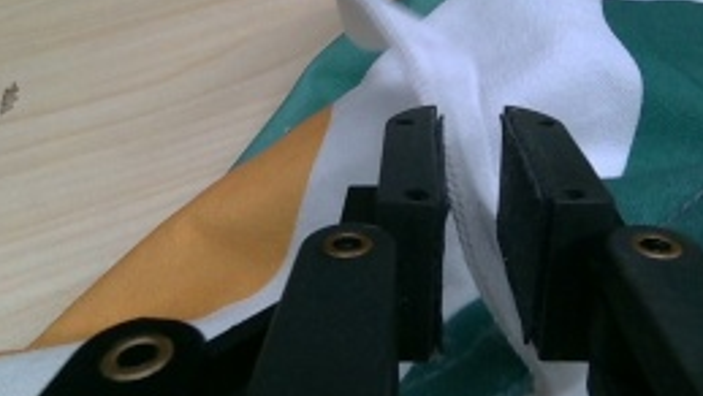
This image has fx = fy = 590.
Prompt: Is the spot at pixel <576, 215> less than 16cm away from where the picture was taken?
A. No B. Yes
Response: B

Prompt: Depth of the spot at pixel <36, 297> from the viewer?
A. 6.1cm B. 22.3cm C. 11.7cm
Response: B

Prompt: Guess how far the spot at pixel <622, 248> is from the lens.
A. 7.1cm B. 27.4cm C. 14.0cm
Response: A

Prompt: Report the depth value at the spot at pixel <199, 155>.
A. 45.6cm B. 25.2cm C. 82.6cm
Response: B

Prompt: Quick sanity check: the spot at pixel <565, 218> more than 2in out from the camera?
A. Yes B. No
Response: A

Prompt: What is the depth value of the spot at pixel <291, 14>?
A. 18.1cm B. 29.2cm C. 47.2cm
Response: B

